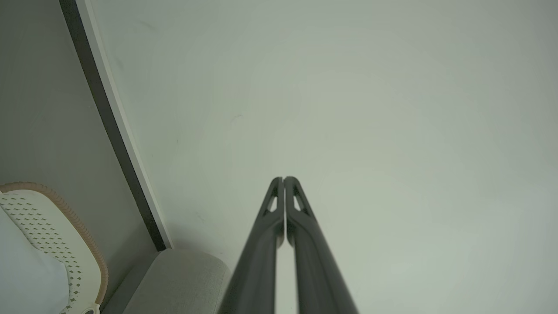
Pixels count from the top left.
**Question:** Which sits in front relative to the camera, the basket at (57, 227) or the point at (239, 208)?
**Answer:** The basket at (57, 227)

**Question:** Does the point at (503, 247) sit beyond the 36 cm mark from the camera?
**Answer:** Yes

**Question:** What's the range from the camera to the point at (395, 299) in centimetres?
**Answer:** 97.1 cm

